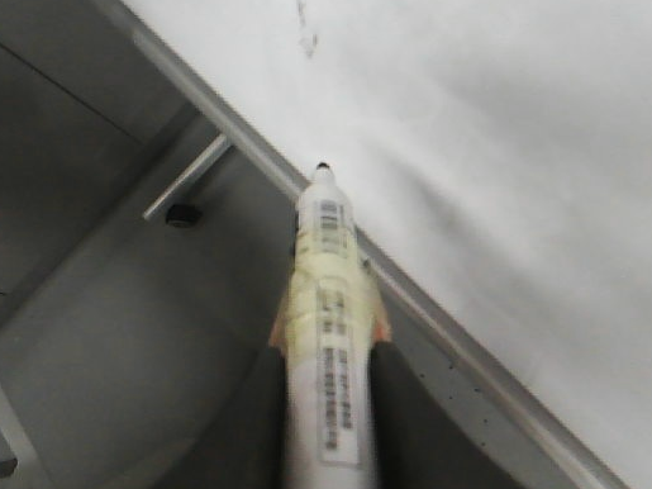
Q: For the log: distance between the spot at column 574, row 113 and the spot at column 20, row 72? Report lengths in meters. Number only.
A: 1.023
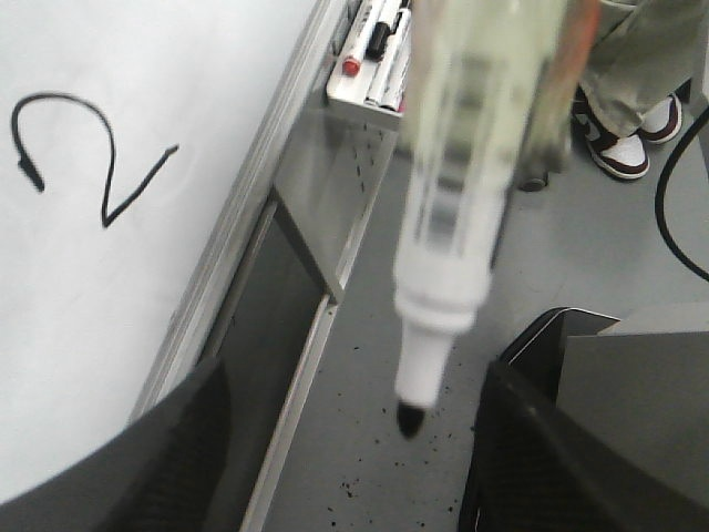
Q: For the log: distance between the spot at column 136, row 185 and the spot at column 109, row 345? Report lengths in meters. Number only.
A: 0.073
